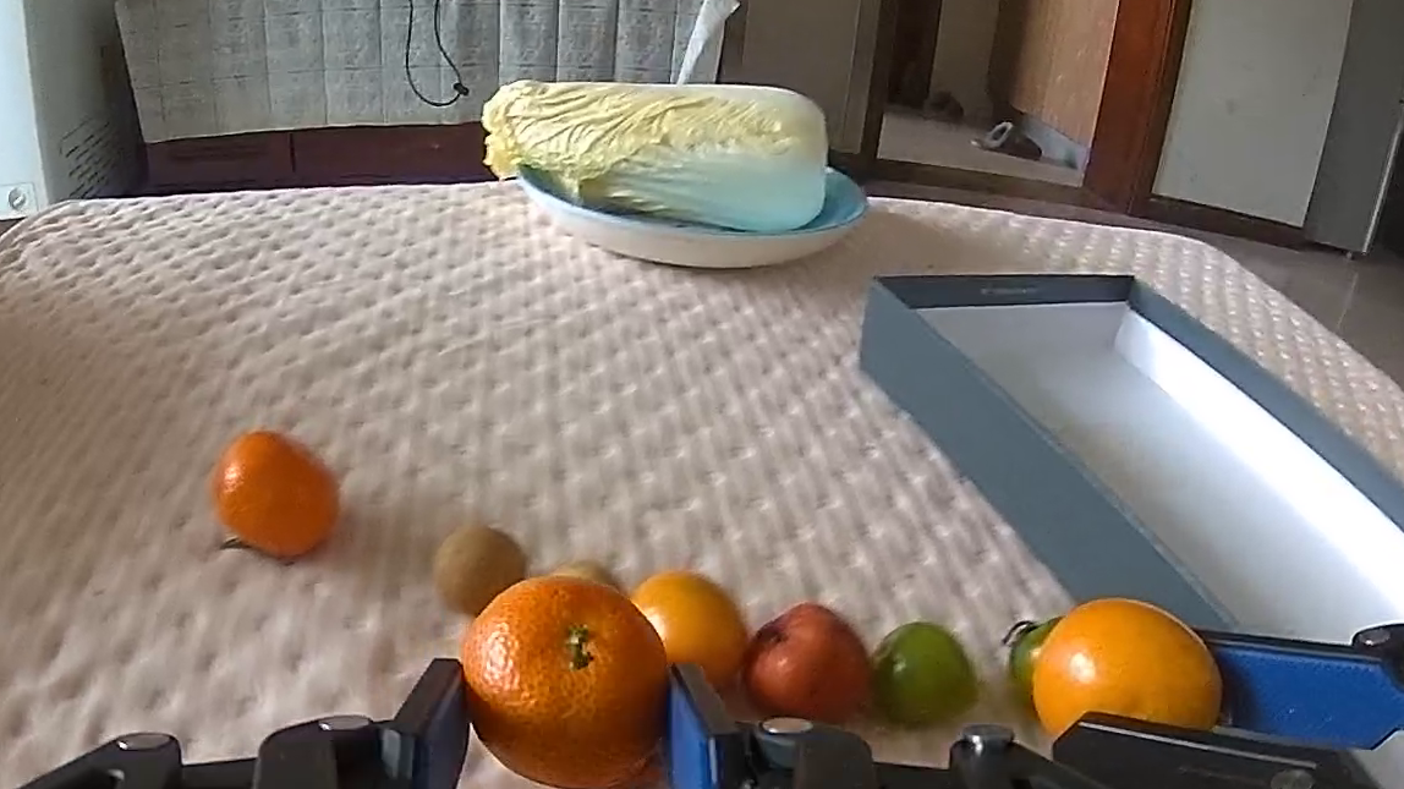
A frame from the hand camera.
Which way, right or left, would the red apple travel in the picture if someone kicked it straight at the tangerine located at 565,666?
left
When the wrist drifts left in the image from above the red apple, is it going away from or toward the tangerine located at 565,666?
toward
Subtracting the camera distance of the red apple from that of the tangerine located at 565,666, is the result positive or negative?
negative
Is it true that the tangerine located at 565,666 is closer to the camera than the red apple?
yes
